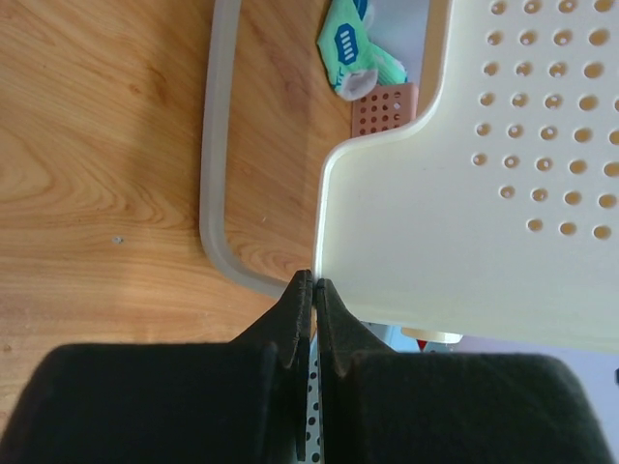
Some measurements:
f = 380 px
In the real scene, the spot at (457, 196) and the spot at (23, 18) are separated by 8.6 in, point to point.
In this image, the depth of the spot at (433, 49) is roughly 5.3 in.
Along the camera's viewing axis, the spot at (23, 18) is 7.2 in out.
From the spot at (570, 78) to the spot at (433, 49) it is 1.9 in.
